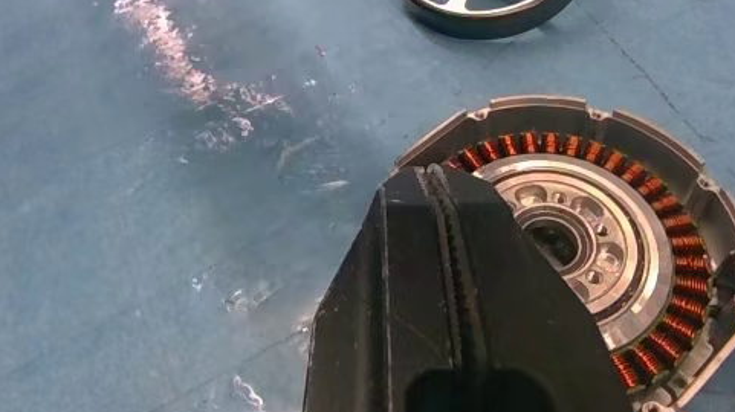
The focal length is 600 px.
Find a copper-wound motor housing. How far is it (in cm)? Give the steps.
Location: (619, 205)
Edges: (492, 103), (728, 352)
Apparent size = sqrt((728 - 492)**2 + (352 - 103)**2) = 343 px
True size ~ 8.4 cm
Depth = focal length * true size / apparent size = 600 * 8.4 / 343 = 14.7 cm
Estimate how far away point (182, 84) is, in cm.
25.5
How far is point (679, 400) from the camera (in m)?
0.136
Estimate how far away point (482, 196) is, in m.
0.083
